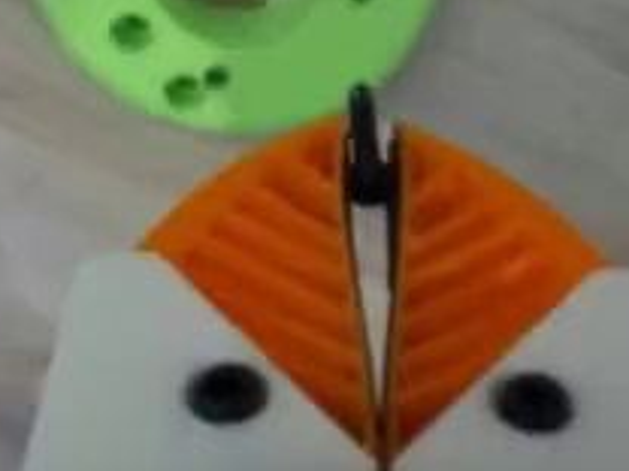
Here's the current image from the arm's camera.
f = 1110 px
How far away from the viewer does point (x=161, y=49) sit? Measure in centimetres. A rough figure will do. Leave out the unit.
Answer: 25
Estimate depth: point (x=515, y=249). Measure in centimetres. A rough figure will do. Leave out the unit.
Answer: 17
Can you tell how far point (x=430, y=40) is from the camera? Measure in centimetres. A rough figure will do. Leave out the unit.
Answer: 27
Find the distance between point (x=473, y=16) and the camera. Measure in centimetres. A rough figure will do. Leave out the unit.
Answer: 26
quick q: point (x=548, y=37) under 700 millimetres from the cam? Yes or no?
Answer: Yes
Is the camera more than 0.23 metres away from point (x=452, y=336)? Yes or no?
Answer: No
